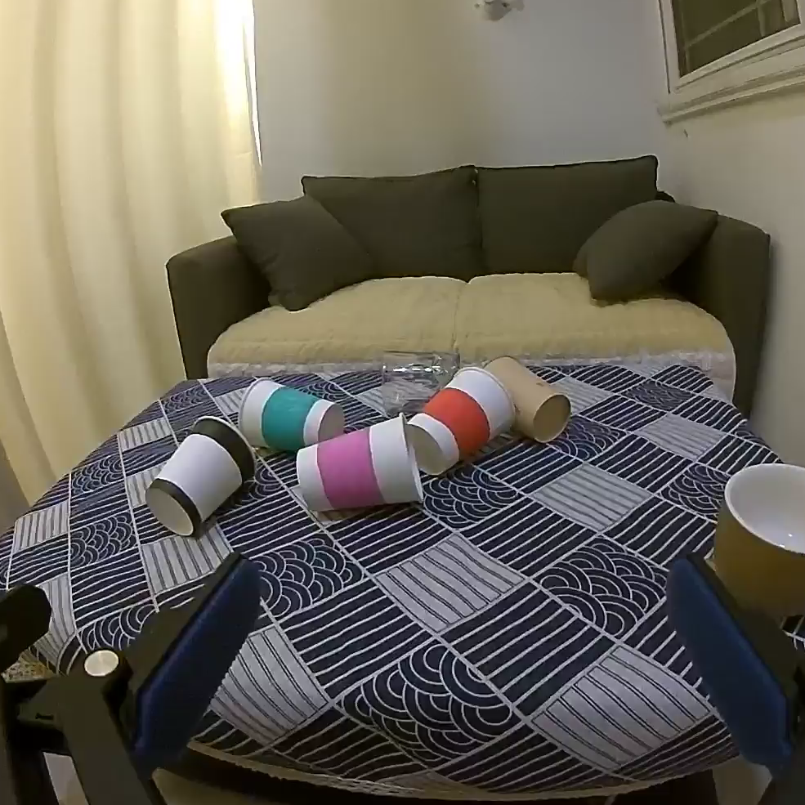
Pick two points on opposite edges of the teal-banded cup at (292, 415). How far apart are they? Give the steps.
Real size ≈ 6.3 cm
Edges: (281, 450), (301, 390)
Size in the image = √((301 - 281)² + (450 - 390)²) = 63 px
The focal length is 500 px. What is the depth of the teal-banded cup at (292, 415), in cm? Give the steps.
Depth = focal length × real size / size in the image = 500 × 6.3 / 63 = 50.0 cm
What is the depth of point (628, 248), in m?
1.025
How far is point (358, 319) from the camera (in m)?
1.070
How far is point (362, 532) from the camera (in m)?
0.382
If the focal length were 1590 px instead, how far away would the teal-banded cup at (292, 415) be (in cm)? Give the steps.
Depth = focal length × real size / size in the image = 1590 × 6.3 / 63 = 159.0 cm
